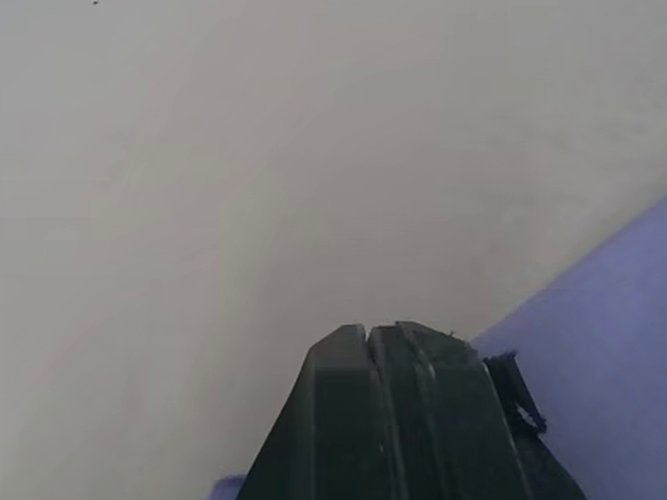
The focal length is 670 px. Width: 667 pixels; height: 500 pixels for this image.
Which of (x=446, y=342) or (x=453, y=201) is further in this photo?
(x=453, y=201)

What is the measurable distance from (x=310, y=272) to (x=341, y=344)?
3.5 centimetres

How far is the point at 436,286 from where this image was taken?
0.356 ft

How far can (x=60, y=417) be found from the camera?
10.7cm

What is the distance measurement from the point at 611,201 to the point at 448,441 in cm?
6.2

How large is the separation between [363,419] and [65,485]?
0.195ft

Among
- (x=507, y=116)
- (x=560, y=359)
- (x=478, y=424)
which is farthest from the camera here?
(x=507, y=116)

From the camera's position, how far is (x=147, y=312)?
0.381 feet

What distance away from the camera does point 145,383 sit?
108 millimetres

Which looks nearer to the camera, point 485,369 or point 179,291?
point 485,369

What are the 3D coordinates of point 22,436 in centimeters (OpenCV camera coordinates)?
(-5.0, 3.0, 10.6)

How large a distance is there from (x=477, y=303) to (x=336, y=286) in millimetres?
24

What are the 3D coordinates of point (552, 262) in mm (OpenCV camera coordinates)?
(32, 2, 99)

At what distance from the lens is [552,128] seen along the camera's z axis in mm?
124

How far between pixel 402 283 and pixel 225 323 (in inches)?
1.19

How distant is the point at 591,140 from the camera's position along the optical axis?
12.0 cm

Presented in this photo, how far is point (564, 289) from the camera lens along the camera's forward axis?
3.80 inches

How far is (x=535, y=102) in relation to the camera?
12.8cm

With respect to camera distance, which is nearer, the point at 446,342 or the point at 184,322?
the point at 446,342

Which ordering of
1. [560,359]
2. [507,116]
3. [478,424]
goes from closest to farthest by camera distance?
[478,424] < [560,359] < [507,116]

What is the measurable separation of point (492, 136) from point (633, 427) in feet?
0.206

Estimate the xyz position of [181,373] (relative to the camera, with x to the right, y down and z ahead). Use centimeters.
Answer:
(-2.5, 2.0, 10.8)

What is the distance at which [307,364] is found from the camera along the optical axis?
7.9 cm
